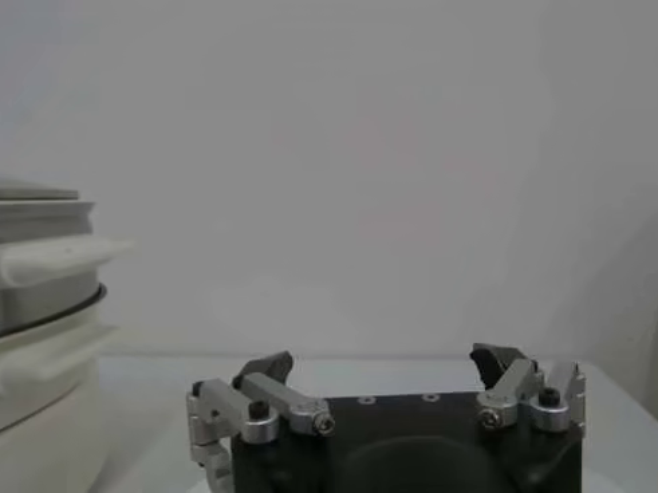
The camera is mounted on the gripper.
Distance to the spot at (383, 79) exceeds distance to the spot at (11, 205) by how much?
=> 296 mm behind.
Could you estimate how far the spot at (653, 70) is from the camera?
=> 521 mm from the camera.
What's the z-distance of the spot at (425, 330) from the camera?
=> Its depth is about 601 mm.
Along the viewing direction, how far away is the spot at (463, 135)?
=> 559 mm.
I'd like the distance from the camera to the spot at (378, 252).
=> Estimated at 593 mm.
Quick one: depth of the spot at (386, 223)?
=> That's 586 mm.
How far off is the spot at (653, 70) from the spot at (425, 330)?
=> About 438 mm.
